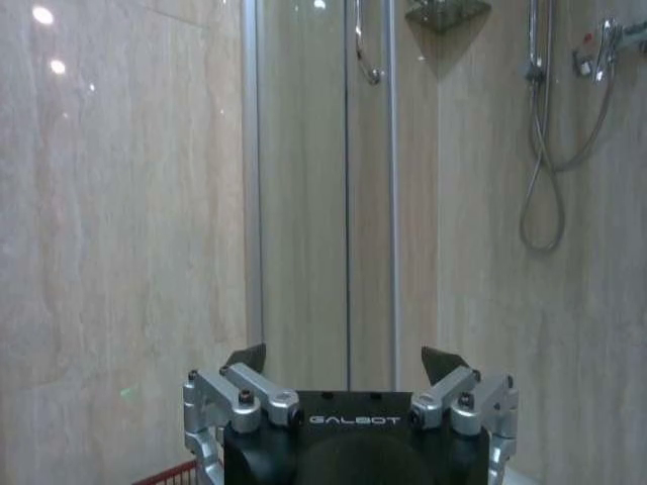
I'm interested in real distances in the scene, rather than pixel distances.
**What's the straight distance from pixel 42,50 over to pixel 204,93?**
about 11.8 inches

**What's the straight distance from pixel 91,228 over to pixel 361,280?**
about 22.3 inches

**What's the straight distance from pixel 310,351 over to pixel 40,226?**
about 22.1 inches

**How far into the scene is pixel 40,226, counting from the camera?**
about 25.3 inches

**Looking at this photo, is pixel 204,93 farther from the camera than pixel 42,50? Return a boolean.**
true

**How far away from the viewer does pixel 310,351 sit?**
about 27.7 inches

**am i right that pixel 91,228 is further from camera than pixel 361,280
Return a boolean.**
true

